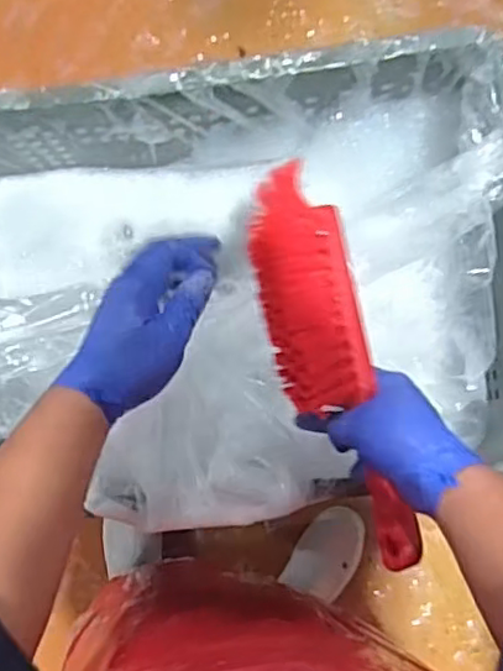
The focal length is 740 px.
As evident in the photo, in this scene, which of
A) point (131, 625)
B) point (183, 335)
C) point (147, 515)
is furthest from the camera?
point (131, 625)

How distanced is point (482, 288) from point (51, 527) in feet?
1.342

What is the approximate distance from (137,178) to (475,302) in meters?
0.360

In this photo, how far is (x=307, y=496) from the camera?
587 millimetres

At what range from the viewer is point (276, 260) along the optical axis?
20.79 inches

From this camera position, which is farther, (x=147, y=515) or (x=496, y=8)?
(x=496, y=8)

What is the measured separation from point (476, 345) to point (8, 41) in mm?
1087

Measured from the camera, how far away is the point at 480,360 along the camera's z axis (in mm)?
673

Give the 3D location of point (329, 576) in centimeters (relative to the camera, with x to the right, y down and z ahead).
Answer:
(13.4, 41.4, 124.3)

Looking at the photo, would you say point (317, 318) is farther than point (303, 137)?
No

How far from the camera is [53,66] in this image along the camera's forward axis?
4.540 ft

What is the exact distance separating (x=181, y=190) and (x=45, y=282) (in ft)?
0.551

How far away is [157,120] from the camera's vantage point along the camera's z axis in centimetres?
67.7

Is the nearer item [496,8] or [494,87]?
[494,87]

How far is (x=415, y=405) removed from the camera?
523 millimetres

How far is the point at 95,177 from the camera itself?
0.800 metres

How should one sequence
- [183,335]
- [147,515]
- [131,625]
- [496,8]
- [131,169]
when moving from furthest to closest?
[496,8] > [131,169] > [131,625] > [147,515] > [183,335]

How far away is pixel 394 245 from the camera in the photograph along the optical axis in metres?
0.667

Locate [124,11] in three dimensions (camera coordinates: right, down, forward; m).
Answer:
(-0.230, -0.567, 1.400)

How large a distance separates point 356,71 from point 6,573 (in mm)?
477

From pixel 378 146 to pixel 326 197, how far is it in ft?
0.205

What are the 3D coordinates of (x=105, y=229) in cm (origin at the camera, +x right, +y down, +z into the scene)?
(-15.2, -10.8, 78.1)

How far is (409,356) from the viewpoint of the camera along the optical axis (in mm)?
672
